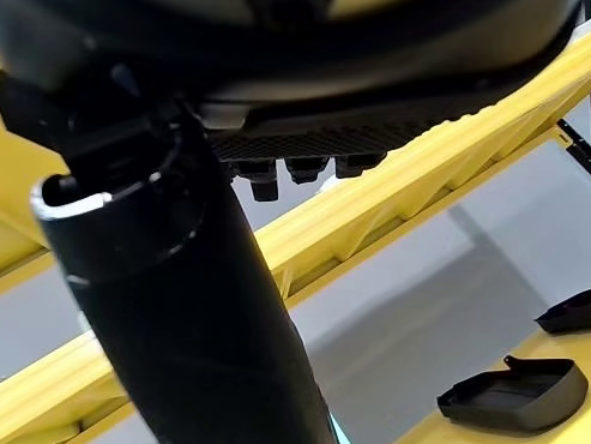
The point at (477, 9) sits 0.05m from the camera.
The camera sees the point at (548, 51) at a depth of 0.06m.
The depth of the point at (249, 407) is 0.07m.
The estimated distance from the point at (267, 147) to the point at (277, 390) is 0.05m.
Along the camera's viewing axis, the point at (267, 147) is 0.07m out.
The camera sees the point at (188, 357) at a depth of 0.06m.
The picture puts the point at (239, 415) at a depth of 0.07m.
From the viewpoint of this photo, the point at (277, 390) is 0.07m away.
